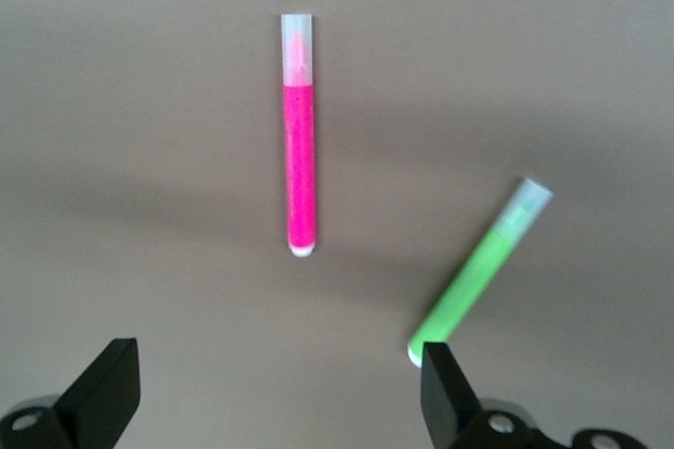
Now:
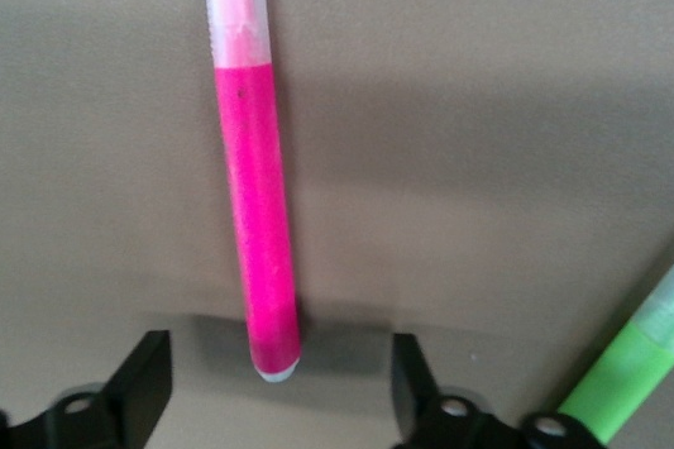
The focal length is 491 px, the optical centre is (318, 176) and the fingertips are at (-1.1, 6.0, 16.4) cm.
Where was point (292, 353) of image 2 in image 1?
[311, 238]
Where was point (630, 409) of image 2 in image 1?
[491, 274]
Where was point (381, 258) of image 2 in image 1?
[362, 191]
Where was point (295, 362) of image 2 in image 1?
[312, 245]
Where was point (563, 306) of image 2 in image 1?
[457, 219]
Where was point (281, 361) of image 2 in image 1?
[305, 240]
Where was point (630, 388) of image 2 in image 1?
[490, 263]
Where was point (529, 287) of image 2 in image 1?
[439, 209]
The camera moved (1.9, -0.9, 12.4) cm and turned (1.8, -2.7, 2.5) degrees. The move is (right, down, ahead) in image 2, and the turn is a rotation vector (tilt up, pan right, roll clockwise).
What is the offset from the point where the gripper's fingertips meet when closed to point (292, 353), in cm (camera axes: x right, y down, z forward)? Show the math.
In image 1: (311, 238)
Lens distortion: small
With the camera's turn undone = (311, 238) rotated by (-1.8, 2.7, -2.5) degrees = (337, 254)
Shift in y = 254 − 353 = -99 px
Pixels from centre = 254 − 176 = 78 px
Depth = (focal length × move down − pixels from centre × move ahead) ÷ shift = (491 × (-0.9) − 78 × 12.4) ÷ (-99) = (-441.9 − 967.2) ÷ (-99) = -1409.1 ÷ (-99) = 14.2 cm
Right of the camera = (x − centre x) × depth ÷ focal length = (292 − 318) × 14.2 ÷ 491 = -0.8 cm
Down from the camera = (y − centre y) × depth ÷ focal length = (353 − 176) × 14.2 ÷ 491 = 5.1 cm
Offset = (right, down, depth) − fingertips = (-0.8, 5.1, 14.2) − (-1.1, 6.0, 16.4) = (0.3, -0.9, -2.2) cm
Between the fingers? maybe
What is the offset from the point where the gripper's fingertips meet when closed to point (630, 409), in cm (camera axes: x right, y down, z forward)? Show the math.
In image 1: (491, 274)
Lens distortion: small
With the camera's turn undone = (491, 274) rotated by (-1.8, 2.7, -2.5) degrees = (523, 284)
Shift in y = 284 − 409 = -125 px
Pixels from centre = 284 − 176 = 108 px
Depth = (focal length × move down − pixels from centre × move ahead) ÷ shift = (491 × (-0.9) − 108 × 12.4) ÷ (-125) = (-441.9 − 1339.2) ÷ (-125) = -1781.1 ÷ (-125) = 14.2 cm
Right of the camera ≈ 9.2 cm
Down from the camera ≈ 6.8 cm
Offset = (right, down, depth) − fingertips = (9.2, 6.8, 14.2) − (-1.1, 6.0, 16.4) = (10.3, 0.8, -2.2) cm
Between the fingers? no
